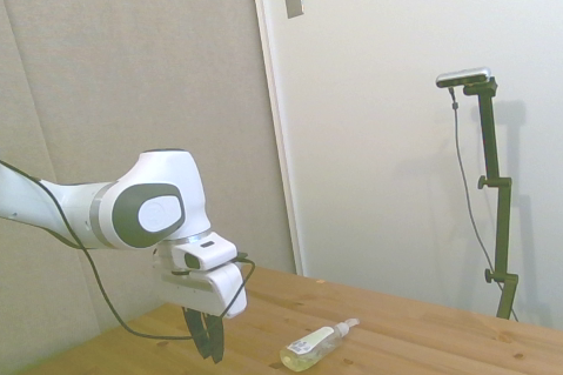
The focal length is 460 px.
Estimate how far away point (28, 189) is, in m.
0.598
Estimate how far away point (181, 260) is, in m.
0.685
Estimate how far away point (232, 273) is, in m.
0.682
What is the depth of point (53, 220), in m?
0.633
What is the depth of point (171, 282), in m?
0.762
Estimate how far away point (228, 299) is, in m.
0.672
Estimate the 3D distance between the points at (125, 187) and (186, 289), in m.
0.208
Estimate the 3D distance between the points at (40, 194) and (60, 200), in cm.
3.0
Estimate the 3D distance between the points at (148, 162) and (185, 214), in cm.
8.8
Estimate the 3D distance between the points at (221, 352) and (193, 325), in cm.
6.4
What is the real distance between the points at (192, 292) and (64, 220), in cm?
20.9
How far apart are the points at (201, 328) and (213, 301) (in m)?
0.099
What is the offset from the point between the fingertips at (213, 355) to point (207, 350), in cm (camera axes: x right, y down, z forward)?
-1.0, -0.7, 0.2
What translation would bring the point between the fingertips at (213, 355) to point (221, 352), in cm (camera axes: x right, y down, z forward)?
1.6, -0.9, -0.9
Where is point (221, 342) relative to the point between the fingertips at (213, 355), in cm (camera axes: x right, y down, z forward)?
1.6, -2.5, -1.3
